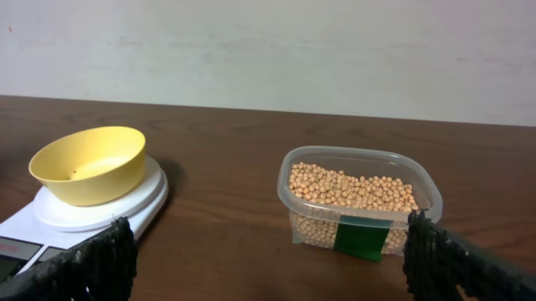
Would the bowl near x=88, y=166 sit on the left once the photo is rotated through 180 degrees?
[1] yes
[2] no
[2]
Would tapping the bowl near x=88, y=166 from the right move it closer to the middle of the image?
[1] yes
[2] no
[2]
